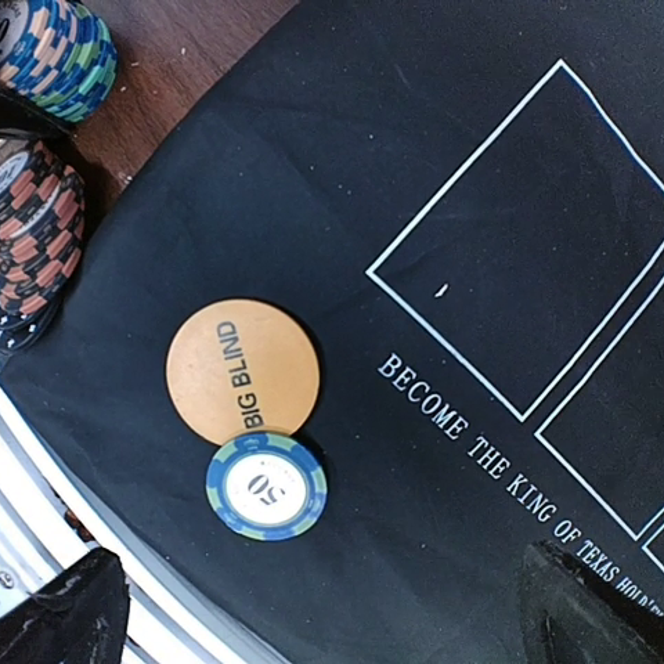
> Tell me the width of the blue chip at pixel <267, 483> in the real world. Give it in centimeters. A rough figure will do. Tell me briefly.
To fit around the blue chip at pixel <267, 483>, the fingers should spread 4 centimeters.
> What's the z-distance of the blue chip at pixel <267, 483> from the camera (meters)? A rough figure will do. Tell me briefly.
Along the camera's viewing axis, the blue chip at pixel <267, 483> is 0.15 meters out.
